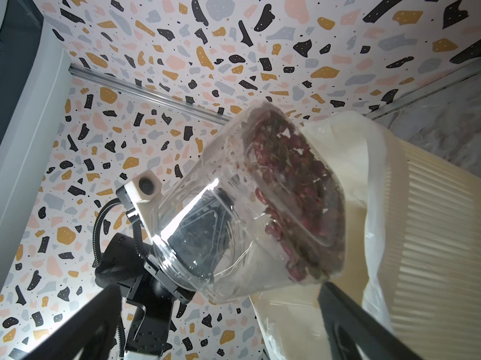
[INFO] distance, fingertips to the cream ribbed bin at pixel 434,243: 17 cm
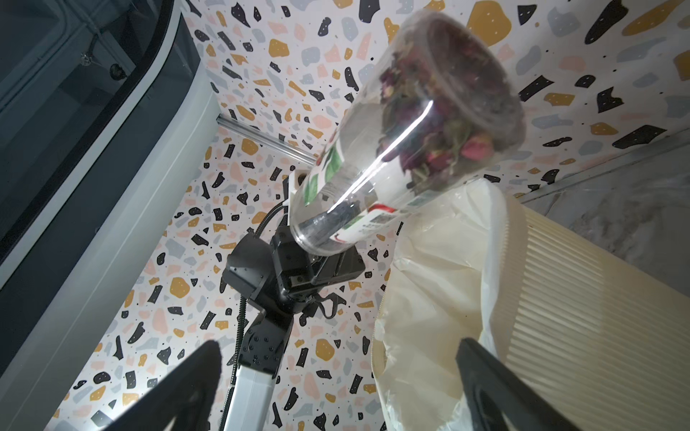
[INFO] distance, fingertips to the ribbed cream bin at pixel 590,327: 22 cm
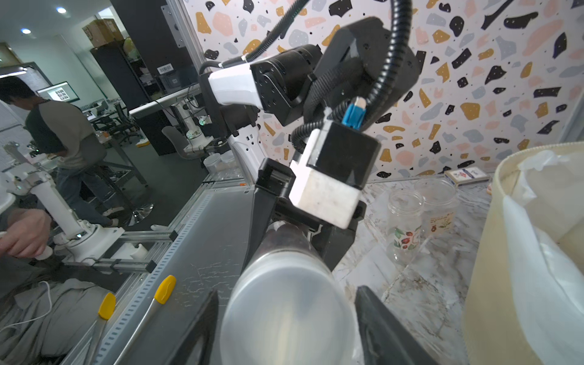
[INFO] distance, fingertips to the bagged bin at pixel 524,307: 19 cm
